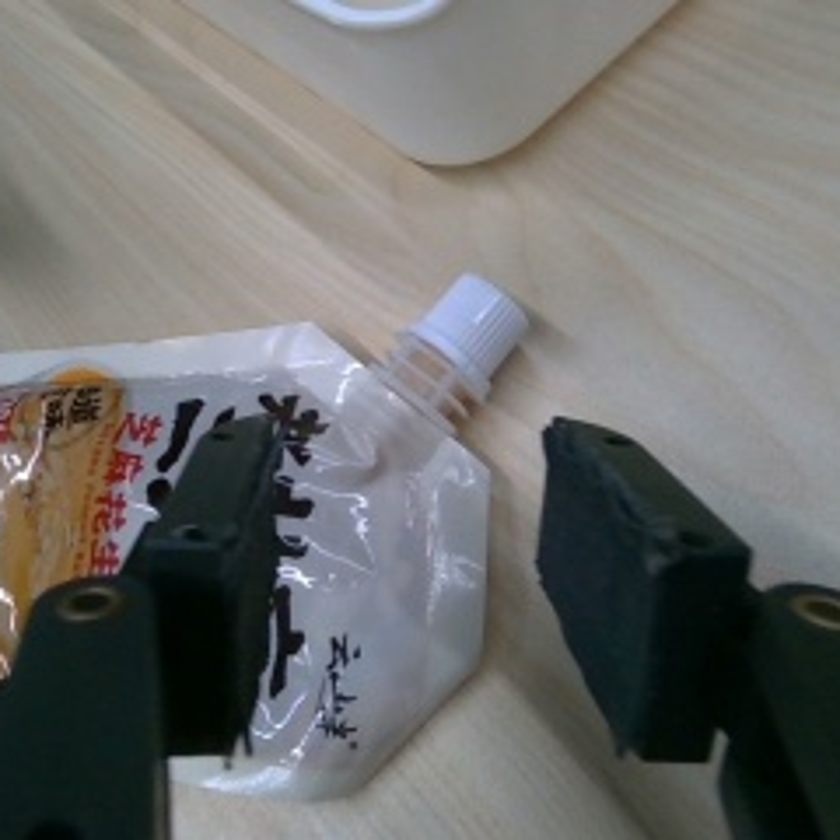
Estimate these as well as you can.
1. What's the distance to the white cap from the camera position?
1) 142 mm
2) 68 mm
1) 142 mm
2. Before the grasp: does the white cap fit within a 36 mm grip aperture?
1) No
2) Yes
2) Yes
